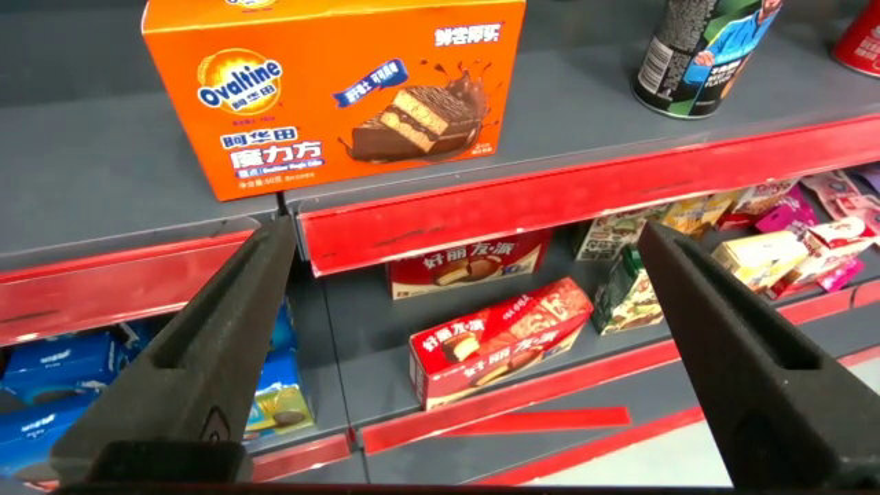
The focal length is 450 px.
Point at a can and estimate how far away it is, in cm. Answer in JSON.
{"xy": [710, 33], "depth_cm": 29.7}
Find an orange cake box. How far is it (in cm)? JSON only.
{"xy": [332, 90], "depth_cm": 23.8}
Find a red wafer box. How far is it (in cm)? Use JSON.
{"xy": [484, 345], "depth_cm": 56.1}
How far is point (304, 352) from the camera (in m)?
0.655
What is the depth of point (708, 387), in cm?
9.2
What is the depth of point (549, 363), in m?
0.655
